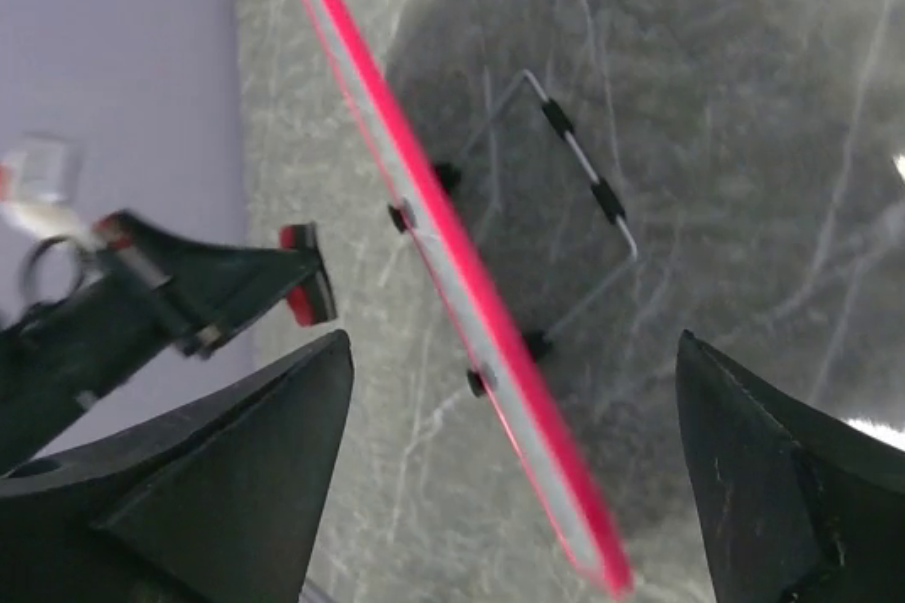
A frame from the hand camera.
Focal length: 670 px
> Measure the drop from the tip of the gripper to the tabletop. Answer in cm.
21.3
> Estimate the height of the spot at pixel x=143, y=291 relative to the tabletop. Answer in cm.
21.1
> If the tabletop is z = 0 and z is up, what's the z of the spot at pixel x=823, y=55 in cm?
0.0
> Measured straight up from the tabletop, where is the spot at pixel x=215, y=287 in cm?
16.9
